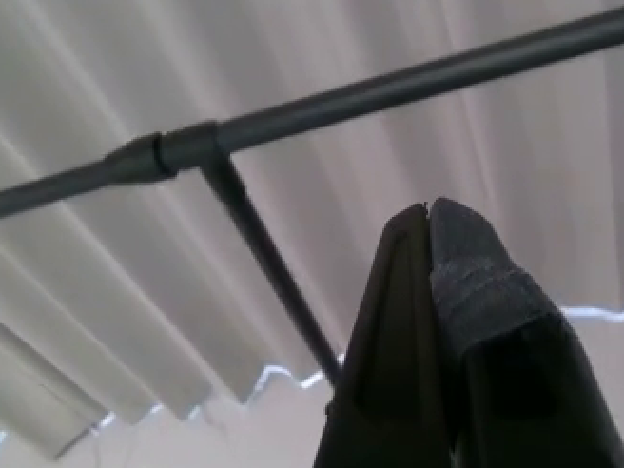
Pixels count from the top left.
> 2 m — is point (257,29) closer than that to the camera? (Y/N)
Y.
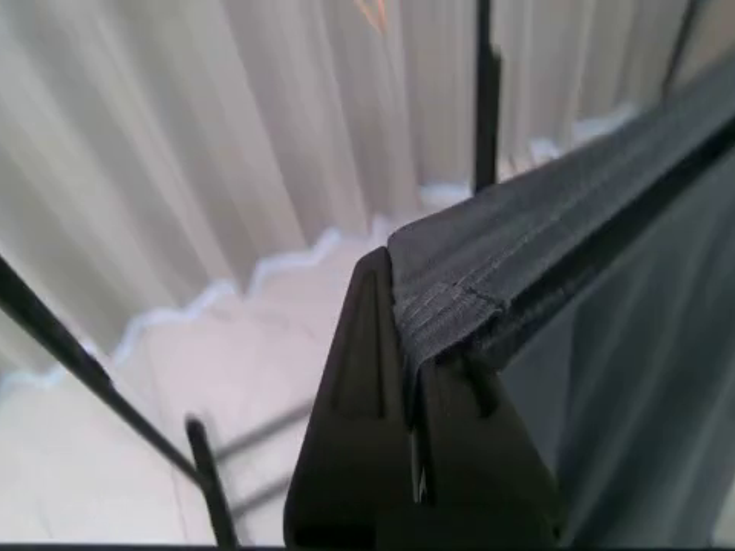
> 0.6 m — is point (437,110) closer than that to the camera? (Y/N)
N.
